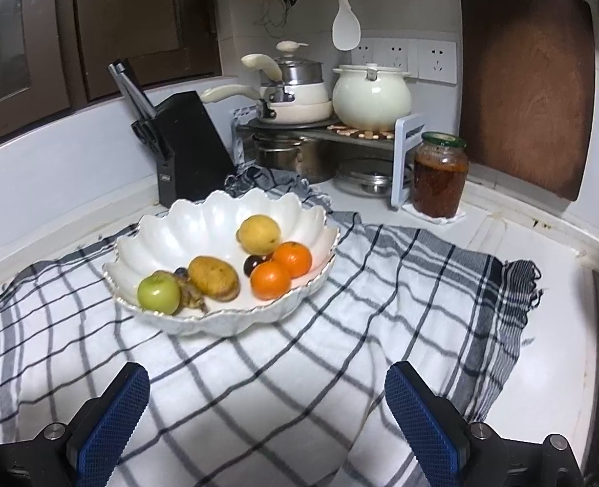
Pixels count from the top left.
The segment joining the brown mango @ (x=214, y=278) and the surface at (x=244, y=316) has a length of 3.9 in.
In this image, the depth of the pot rack @ (x=364, y=138) is roughly 21.5 in.
Between the green apple @ (x=158, y=293) and the black knife block @ (x=191, y=144), the nearer to the camera turns out to be the green apple.
